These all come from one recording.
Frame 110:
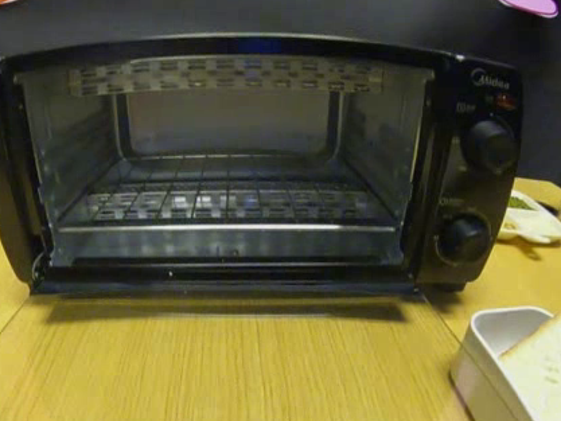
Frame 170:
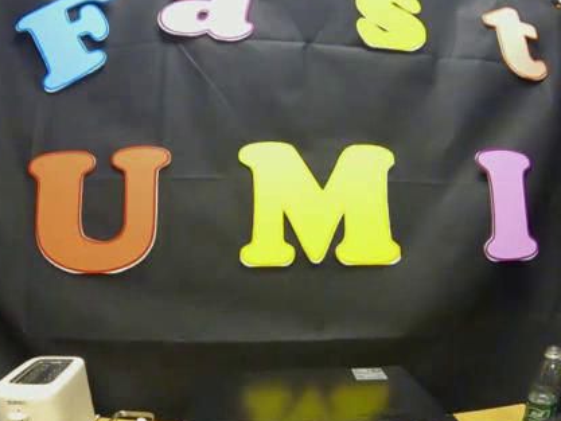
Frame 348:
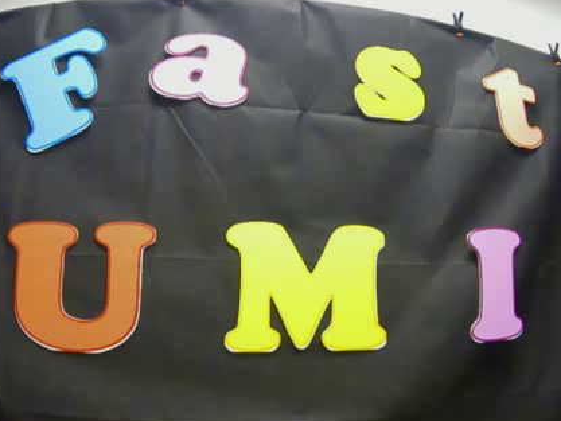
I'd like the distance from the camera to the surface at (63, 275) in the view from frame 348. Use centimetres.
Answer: 74.1
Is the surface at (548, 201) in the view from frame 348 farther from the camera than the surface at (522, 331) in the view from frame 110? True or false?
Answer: True
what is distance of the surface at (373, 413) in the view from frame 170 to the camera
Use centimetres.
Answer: 41.9
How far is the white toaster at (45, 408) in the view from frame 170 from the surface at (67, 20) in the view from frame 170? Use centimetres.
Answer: 95.4
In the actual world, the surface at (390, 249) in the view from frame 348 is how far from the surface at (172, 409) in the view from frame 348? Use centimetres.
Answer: 56.6
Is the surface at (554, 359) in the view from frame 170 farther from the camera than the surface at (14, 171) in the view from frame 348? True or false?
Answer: False
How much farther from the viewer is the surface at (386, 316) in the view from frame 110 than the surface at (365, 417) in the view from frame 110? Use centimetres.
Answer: 8.5
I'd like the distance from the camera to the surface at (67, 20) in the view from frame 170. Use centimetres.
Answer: 86.1
